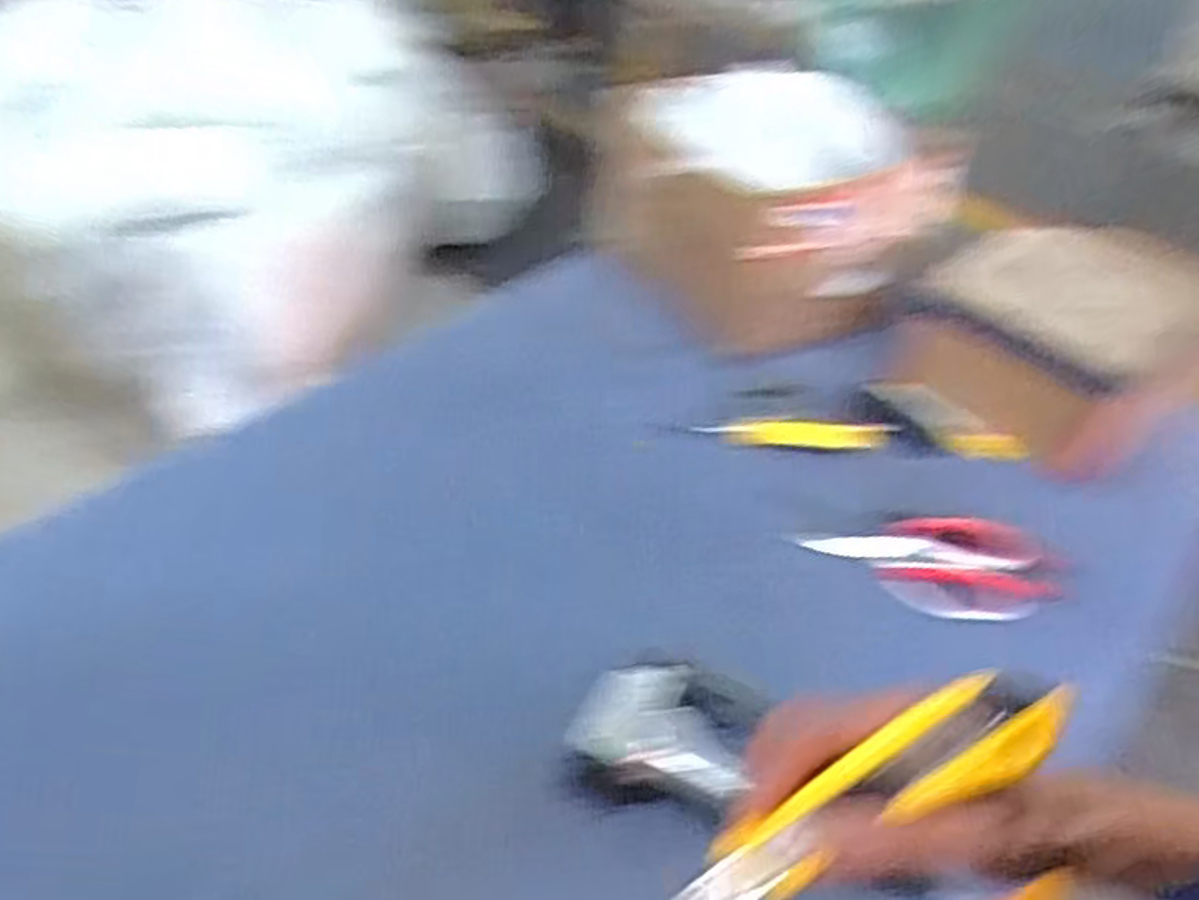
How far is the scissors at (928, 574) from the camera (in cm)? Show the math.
Edges: (804, 549), (1054, 556)
Physical size parallel to the image plane ≈ 21.9 cm
Size in pixels = √((1054 - 804)² + (556 - 549)²) = 250 px
Focal length ≈ 980 px
Distance = focal length · physical size / size in pixels = 980 · 21.9 / 250 = 85.8 cm
